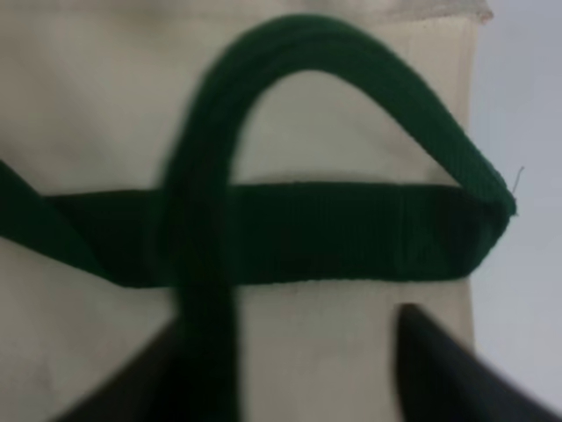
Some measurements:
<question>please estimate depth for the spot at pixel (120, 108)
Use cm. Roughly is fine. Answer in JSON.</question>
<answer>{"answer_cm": 19}</answer>
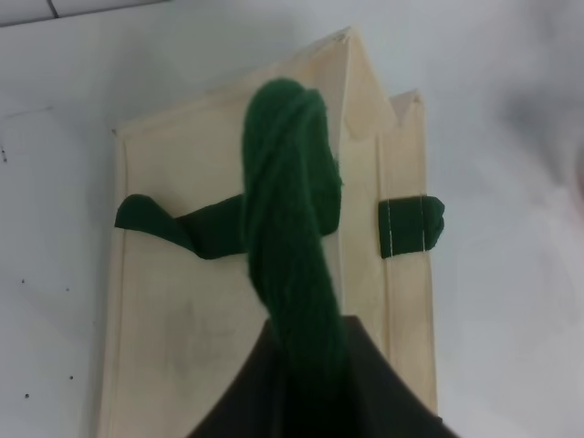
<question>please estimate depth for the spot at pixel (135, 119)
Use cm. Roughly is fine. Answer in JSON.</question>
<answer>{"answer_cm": 44}</answer>
